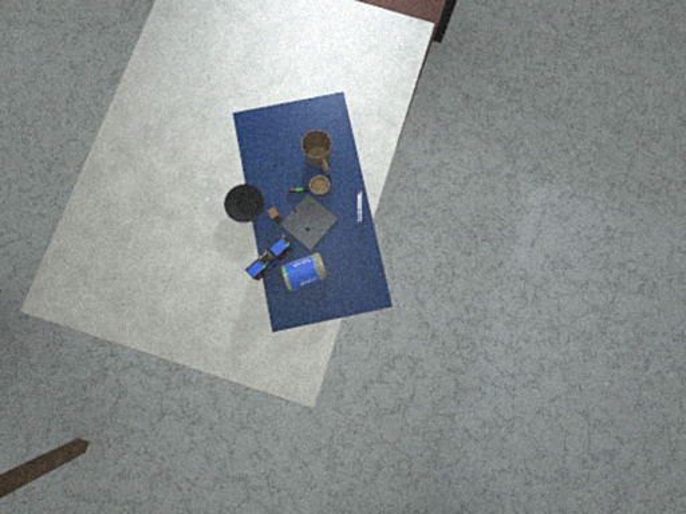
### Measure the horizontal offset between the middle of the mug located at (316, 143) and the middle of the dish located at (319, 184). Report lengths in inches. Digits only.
4

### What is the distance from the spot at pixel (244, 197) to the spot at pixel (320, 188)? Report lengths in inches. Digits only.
9

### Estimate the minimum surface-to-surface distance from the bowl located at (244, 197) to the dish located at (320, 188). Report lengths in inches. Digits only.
5

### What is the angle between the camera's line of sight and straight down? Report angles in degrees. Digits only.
8

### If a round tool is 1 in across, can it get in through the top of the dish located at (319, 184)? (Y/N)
Y.

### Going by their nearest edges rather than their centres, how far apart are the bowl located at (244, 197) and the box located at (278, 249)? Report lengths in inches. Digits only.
4

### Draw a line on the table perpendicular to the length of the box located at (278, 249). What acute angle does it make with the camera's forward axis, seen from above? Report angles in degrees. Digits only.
44

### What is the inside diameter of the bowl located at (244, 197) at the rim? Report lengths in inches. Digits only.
4

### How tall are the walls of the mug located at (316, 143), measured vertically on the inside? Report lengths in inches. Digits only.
4

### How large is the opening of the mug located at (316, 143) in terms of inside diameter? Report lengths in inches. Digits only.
3

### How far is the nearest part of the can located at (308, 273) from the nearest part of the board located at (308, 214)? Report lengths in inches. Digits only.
1

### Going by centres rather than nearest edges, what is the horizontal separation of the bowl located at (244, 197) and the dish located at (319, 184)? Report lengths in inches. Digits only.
8

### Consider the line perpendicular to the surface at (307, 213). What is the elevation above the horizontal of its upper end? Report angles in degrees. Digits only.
84

